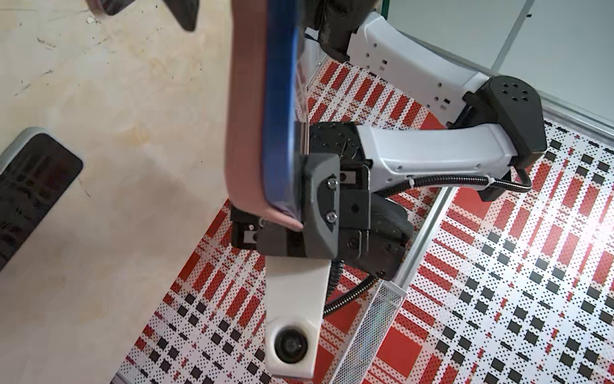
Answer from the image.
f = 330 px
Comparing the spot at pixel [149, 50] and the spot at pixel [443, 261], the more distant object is the spot at pixel [443, 261].
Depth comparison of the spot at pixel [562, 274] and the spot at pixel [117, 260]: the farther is the spot at pixel [562, 274].
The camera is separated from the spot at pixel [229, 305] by 75.2 cm.
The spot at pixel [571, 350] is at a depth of 70.2 cm.
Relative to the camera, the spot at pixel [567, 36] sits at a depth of 92.1 cm.
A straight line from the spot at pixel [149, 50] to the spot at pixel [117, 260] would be 30.0 cm long.
